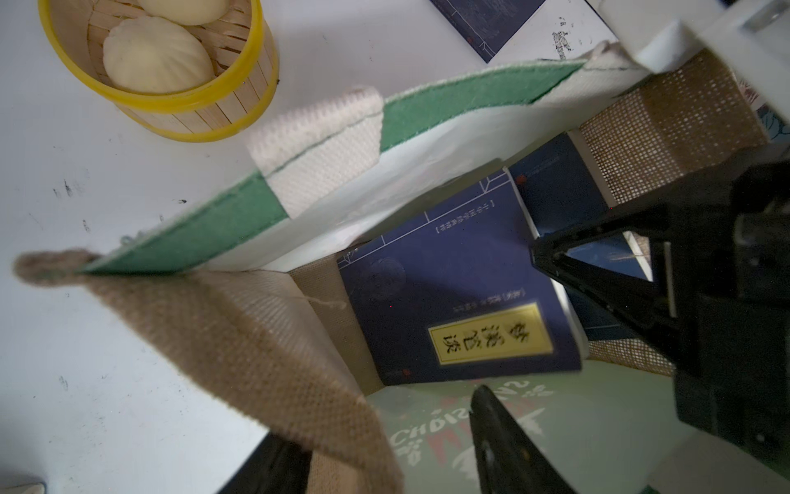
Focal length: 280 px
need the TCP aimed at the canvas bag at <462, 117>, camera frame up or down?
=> up
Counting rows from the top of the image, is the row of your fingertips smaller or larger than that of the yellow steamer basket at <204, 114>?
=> larger
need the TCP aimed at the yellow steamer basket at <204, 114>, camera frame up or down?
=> up
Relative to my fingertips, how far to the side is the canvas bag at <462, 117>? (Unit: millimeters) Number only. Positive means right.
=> 26
